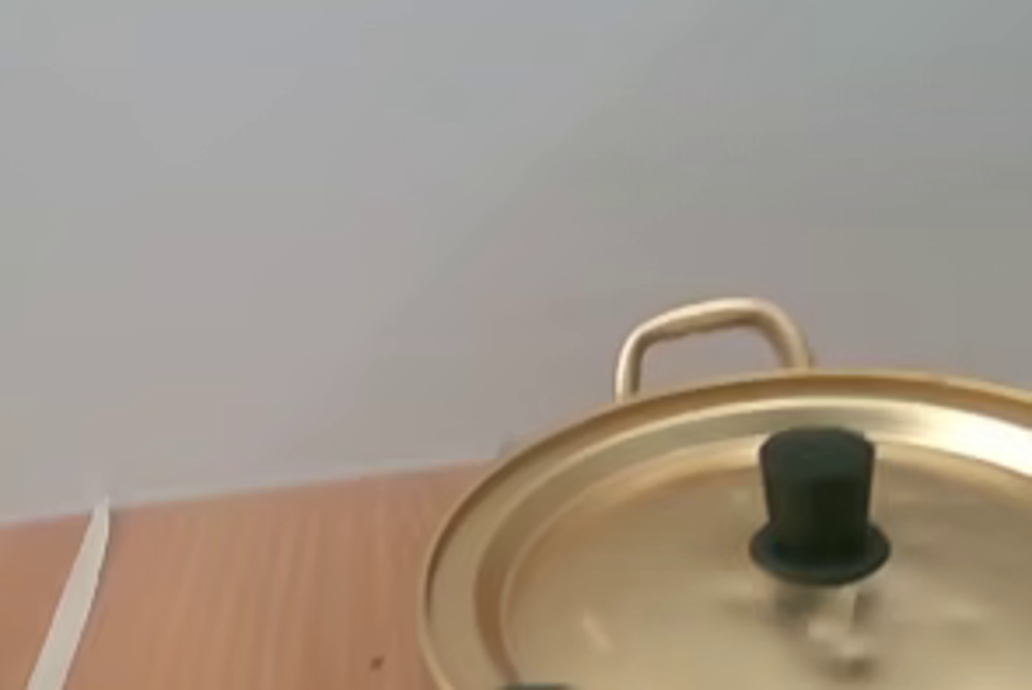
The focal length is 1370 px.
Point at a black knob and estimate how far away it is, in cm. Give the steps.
Location: (823, 544)
Opposite edges: (820, 429), (820, 583)
Size in pixels = 583 - 429 = 154 px
Actual size ≈ 3.1 cm
Distance = focal length × actual size / size in pixels = 1370 × 3.1 / 154 = 27.6 cm
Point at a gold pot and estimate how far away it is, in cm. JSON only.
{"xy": [956, 670], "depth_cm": 24.9}
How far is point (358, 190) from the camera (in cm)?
46.1
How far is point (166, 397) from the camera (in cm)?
50.0
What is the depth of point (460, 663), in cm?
27.8
